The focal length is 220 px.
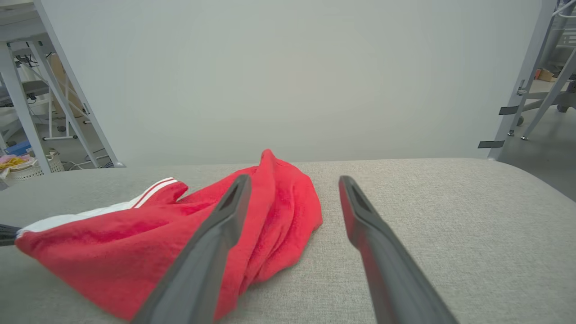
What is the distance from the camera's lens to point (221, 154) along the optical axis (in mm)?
693

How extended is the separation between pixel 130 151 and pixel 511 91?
3.604 feet

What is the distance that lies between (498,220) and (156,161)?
849mm

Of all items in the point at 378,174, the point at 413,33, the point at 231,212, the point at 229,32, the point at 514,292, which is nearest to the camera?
the point at 231,212

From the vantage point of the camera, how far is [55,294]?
0.206m

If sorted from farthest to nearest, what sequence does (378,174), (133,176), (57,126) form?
(57,126)
(133,176)
(378,174)

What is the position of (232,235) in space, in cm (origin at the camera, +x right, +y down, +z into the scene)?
(-2.1, 2.8, 8.5)

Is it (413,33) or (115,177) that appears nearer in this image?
(115,177)

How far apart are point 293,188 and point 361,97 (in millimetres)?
386

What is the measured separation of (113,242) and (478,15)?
0.712 metres

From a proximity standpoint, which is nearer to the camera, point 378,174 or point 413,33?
point 378,174

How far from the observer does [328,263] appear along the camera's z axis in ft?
0.708

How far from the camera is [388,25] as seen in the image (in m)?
0.465

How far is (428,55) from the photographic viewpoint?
19.02 inches

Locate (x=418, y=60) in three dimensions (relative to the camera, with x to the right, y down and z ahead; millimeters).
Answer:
(298, -232, 491)

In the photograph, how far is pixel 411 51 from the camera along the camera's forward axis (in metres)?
0.484

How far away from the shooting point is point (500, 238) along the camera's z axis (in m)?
0.225

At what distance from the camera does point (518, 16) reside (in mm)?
420

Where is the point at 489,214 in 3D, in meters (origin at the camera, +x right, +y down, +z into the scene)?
(0.244, 0.063, 0.256)

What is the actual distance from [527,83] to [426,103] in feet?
0.732

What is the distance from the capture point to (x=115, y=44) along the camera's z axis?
0.559 m

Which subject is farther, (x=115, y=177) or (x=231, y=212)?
(x=115, y=177)

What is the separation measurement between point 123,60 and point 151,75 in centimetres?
8.2
